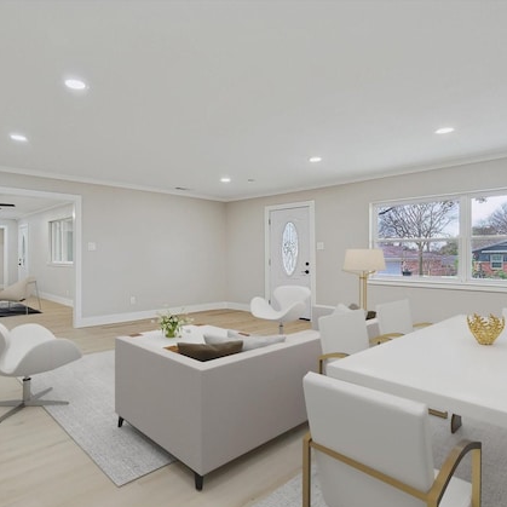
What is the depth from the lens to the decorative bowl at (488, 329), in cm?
190.3
